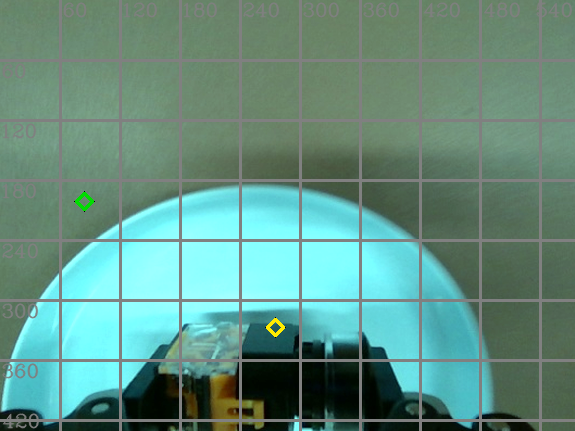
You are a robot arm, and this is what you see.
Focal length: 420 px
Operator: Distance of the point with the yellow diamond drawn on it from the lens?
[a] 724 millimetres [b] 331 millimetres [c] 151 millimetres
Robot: c
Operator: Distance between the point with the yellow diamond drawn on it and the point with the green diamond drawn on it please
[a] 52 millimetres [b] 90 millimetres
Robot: b
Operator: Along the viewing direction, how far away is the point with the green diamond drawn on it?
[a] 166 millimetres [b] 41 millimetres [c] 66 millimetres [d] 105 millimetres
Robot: a
